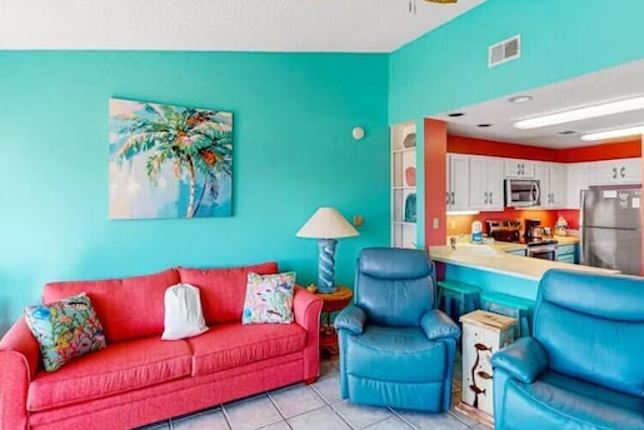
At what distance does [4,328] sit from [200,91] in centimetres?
216

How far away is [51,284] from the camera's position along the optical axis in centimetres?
243

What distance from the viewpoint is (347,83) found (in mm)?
3401

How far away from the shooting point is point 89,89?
2657mm

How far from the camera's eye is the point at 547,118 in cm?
300

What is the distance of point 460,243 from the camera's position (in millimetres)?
4238

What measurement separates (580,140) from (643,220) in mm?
1186

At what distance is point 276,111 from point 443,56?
1.47 metres

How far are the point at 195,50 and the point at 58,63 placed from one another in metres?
0.96

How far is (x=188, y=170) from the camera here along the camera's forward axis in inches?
114

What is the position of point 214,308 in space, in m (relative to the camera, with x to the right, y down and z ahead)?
(-0.79, 0.68, 2.73)

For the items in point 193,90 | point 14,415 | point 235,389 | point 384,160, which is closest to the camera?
point 14,415

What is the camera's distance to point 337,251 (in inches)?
137

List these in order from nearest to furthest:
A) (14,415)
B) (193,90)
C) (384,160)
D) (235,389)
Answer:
(14,415) → (235,389) → (193,90) → (384,160)

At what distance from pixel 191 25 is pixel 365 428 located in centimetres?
283

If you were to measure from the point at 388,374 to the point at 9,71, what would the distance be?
320cm

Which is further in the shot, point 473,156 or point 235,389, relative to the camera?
point 473,156

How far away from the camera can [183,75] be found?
9.53 ft

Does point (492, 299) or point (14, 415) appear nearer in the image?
point (14, 415)

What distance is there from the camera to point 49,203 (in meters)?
2.59

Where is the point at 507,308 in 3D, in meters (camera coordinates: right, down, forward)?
(1.33, 0.67, 2.62)

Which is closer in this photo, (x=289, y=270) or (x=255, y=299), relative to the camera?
(x=255, y=299)

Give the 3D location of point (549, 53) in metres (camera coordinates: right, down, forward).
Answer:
(1.39, -0.99, 2.15)
